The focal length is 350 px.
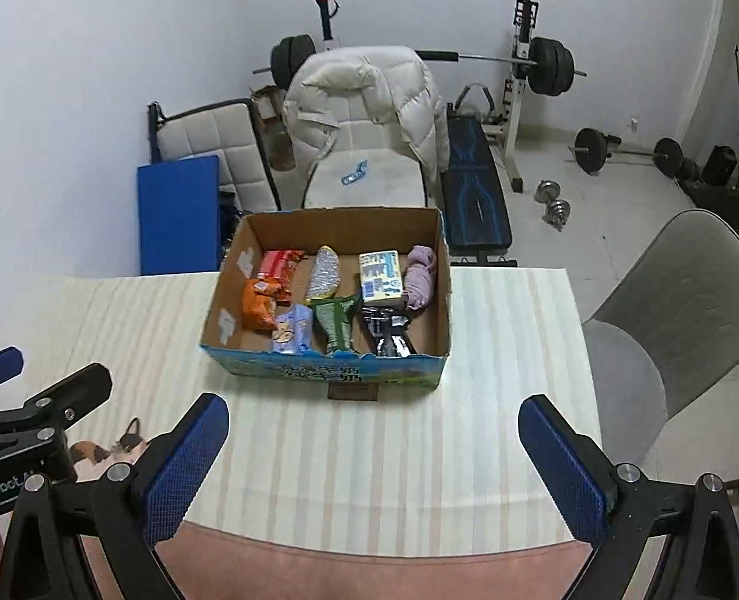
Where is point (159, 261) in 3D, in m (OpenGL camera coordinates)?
(-0.649, 0.118, -0.940)

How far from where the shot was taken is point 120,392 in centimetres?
50.7

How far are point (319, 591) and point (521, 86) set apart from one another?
2.006 meters

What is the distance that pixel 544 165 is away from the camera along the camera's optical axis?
1.777m

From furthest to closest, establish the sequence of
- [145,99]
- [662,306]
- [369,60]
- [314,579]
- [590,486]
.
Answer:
[369,60], [145,99], [662,306], [314,579], [590,486]

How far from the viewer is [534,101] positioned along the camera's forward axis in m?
1.720

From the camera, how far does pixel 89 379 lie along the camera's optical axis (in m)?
0.111

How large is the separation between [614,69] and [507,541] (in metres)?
2.398

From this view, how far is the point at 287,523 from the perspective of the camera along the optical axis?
15.25 inches

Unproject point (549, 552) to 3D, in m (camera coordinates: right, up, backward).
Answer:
(0.237, -0.335, -0.326)

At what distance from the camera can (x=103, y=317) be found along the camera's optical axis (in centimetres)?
60.3

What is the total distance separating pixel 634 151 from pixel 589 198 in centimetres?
84.6

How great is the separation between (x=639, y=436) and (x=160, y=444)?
938 millimetres

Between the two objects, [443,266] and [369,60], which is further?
[369,60]

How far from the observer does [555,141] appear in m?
1.908

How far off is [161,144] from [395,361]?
1071 mm

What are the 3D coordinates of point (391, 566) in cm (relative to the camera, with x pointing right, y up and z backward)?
(2.7, -33.6, -34.8)

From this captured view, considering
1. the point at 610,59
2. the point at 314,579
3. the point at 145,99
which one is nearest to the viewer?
the point at 314,579

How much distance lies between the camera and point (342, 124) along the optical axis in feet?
3.900

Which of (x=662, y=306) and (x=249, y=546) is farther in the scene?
(x=662, y=306)

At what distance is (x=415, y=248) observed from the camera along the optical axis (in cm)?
53.1

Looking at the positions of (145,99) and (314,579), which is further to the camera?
(145,99)

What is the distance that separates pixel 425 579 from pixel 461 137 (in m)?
1.785
